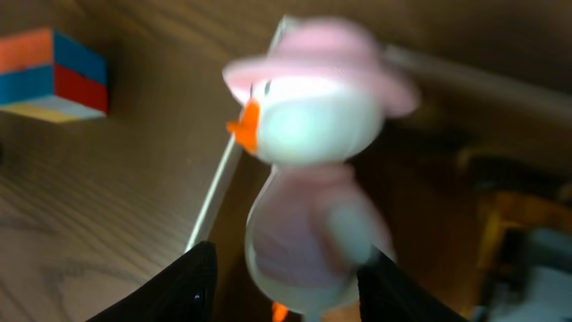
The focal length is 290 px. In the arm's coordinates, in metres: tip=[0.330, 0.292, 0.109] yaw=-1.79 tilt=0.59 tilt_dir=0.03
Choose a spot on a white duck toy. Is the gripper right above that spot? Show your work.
White duck toy: pixel (320, 90)
Spot straight below the gripper: (282, 266)
Gap right in the image ≈ 0.013 m
Gap up in the image ≈ 0.059 m
Image right, in the arm's axes = (cos(yaw), sin(yaw)) = (cos(-1.79), sin(-1.79)) = (-0.217, -0.976)
Image up, in the arm's axes = (-sin(yaw), cos(yaw)) = (0.976, -0.217)
Move = gap right * image right + gap up * image up = 0.013 * (-0.217, -0.976) + 0.059 * (0.976, -0.217) = (0.055, -0.025) m
New position = tip + move = (0.330, 0.292) + (0.055, -0.025) = (0.385, 0.267) m
Length of the move = sqrt(0.055^2 + (-0.025)^2) = 0.060 m
Lined up (within 0.02 m)? 0.060 >= 0.02, so no
